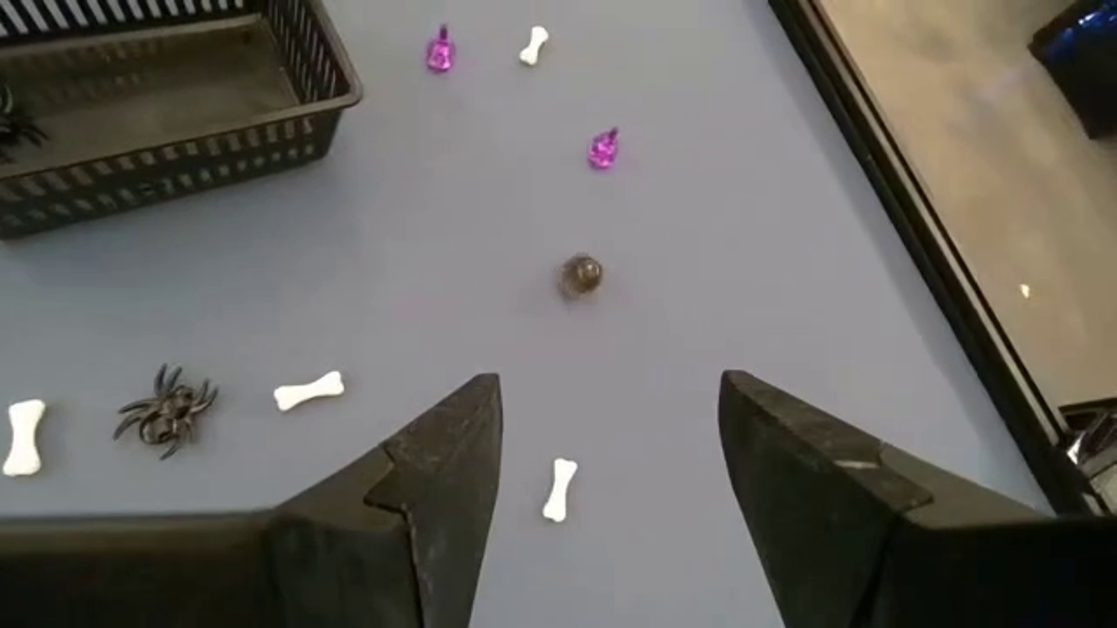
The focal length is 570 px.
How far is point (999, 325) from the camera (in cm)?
33.8
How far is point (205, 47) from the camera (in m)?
0.26
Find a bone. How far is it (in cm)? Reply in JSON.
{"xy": [559, 489], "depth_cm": 23.8}
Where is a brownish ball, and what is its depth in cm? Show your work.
Pixel: (582, 276)
Edges: (562, 293), (596, 260)
Span in the image = √((596 − 562)² + (293 − 260)²) = 47 px
Real span ≈ 2.3 cm
Depth = focal length × real span ÷ span in the image = 570 × 2.3 ÷ 47 = 27.9 cm
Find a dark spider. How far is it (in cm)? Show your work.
Pixel: (166, 410)
Edges: (144, 398), (192, 430)
Span in the image = √((192 − 144)² + (430 − 398)²) = 58 px
Real span ≈ 2.1 cm
Depth = focal length × real span ÷ span in the image = 570 × 2.1 ÷ 58 = 20.6 cm
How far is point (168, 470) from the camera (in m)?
0.20
